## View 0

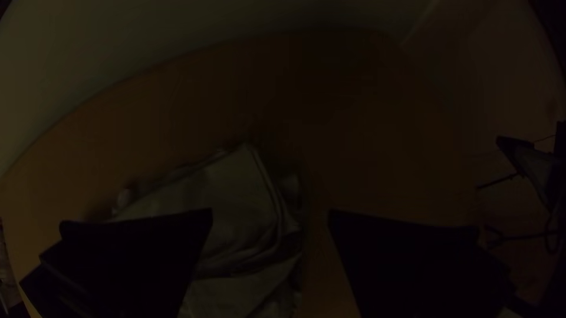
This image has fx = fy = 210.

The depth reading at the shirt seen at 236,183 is 24.5cm.
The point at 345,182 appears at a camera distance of 28.0cm.
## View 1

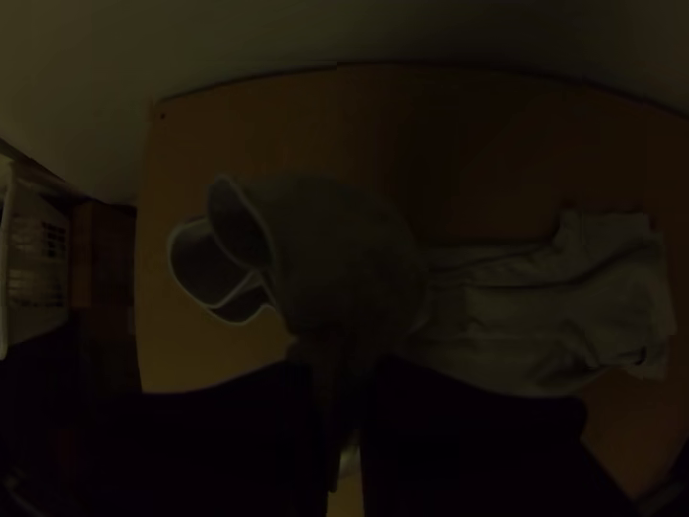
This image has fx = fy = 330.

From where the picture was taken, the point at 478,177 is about 33.5cm away.
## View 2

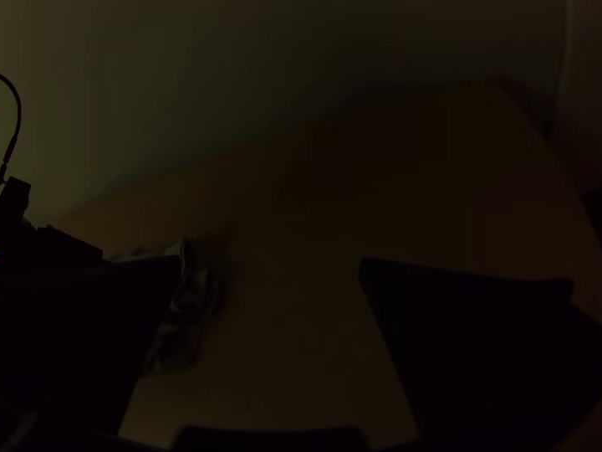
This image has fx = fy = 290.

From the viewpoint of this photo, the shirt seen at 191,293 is 34.6cm away.
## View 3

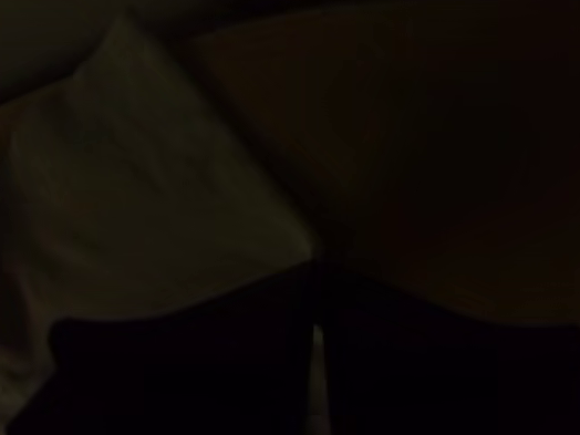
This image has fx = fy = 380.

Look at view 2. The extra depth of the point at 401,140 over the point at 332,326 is 9.0cm.
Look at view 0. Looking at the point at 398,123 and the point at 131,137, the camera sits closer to the point at 131,137.
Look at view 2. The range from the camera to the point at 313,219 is 37.5cm.
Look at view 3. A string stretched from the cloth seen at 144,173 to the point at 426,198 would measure 9.0cm.
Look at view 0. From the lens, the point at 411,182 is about 30.2cm away.
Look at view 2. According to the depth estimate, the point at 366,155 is 39.6cm from the camera.
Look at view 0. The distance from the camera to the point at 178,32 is 27.1cm.
